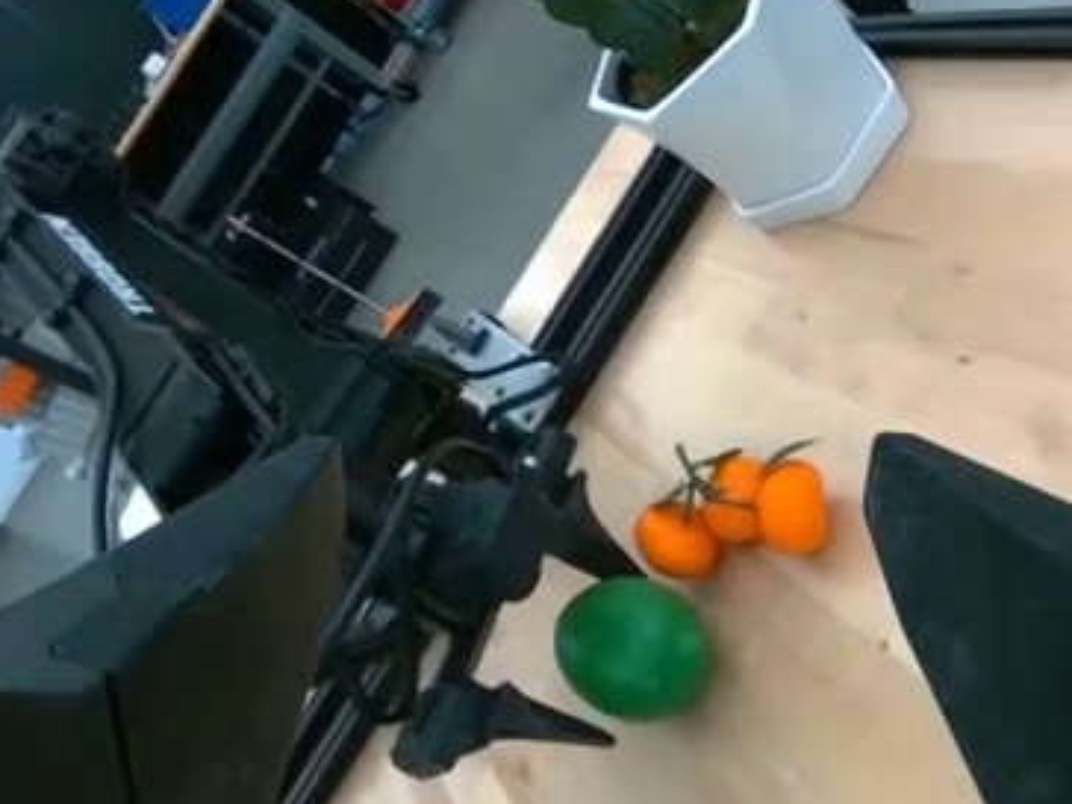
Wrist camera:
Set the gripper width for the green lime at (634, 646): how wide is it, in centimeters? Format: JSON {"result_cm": 7}
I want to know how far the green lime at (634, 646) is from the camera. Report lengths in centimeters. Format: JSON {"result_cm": 45}
